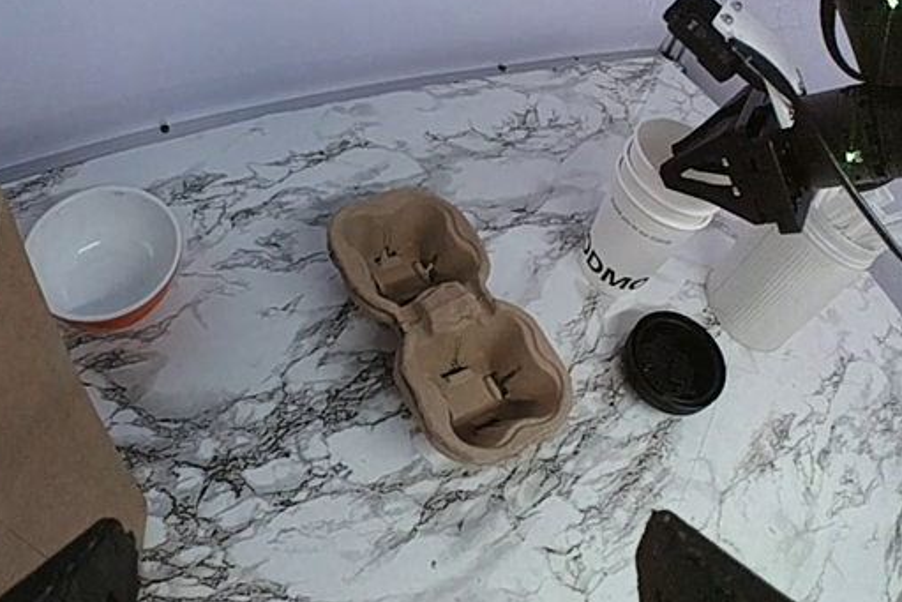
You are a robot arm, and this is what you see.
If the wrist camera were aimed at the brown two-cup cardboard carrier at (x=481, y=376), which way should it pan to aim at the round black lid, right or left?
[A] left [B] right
[B]
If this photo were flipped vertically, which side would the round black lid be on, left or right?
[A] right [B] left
[A]
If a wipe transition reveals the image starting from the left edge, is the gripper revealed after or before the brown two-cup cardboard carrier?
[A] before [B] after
[A]
